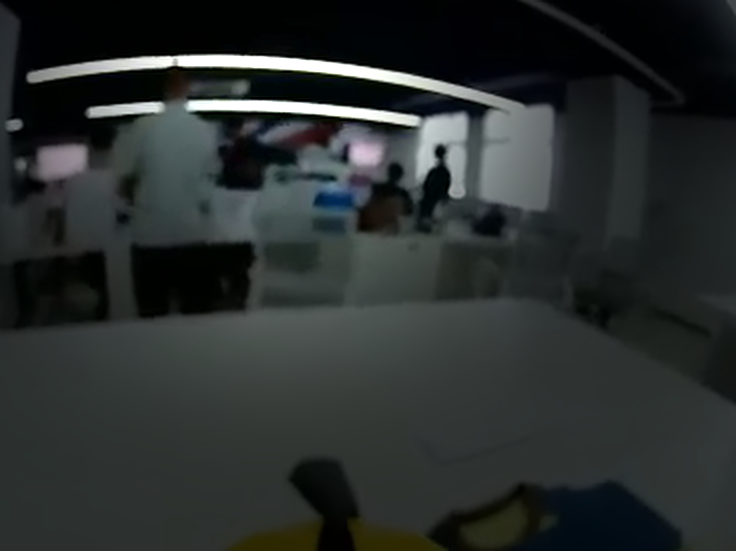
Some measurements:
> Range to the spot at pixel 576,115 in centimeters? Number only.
410
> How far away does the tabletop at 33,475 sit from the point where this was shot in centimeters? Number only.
34
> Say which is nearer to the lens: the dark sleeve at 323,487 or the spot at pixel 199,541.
dark sleeve at 323,487
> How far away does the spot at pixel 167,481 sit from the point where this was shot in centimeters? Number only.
39
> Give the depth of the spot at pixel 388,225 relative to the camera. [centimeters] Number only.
259
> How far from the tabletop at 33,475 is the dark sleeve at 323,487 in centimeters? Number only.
47
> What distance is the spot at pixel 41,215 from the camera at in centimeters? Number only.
186
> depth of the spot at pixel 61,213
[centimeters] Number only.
185
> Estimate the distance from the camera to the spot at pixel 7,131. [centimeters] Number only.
215
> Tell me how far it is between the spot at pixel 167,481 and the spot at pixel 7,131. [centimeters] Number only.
325
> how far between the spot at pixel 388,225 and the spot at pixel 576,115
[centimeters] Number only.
307
